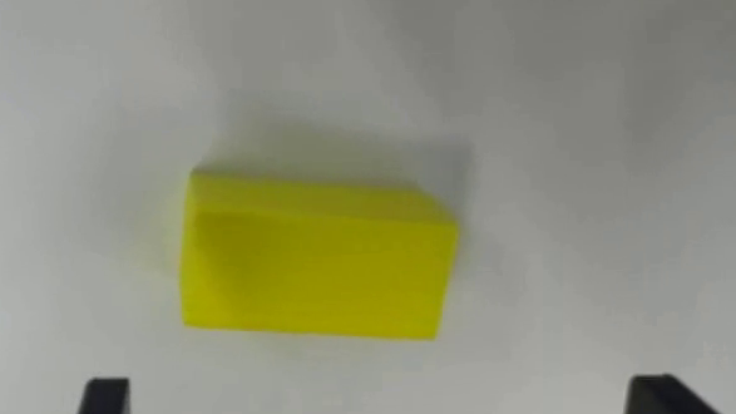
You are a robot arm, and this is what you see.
### quick q: the spot at (306, 305) under 20 in from the cam? Yes or no?
yes

### What is the distance between the camera and the spot at (454, 356)? Give it in inches.
9.9 in

### depth from camera for the spot at (232, 49)
Give it in inches.
8.4 in

### Could you figure out which of the spot at (26, 202) and the spot at (617, 190) is farther away?
the spot at (617, 190)

### Find the distance between the spot at (26, 202) and the spot at (468, 172). Give it in inches.
4.3 in

